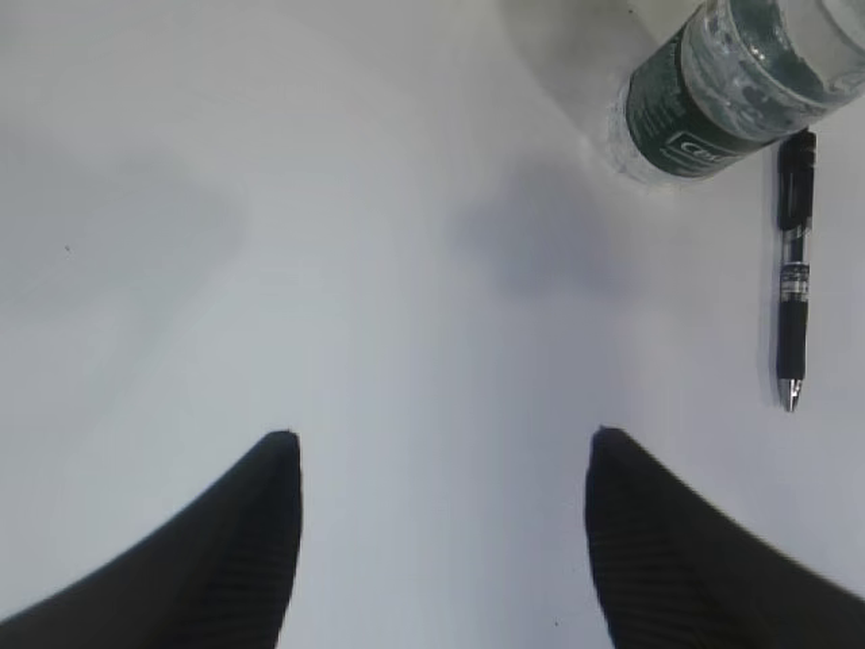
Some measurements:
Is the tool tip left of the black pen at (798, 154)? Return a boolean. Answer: true
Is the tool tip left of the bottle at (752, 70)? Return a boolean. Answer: true
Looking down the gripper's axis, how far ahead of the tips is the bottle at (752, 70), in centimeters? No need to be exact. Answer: approx. 14 cm
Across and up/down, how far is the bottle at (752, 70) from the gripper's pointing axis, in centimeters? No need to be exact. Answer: right: 10 cm, up: 6 cm
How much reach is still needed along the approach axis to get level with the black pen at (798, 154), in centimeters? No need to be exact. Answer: approx. 24 cm
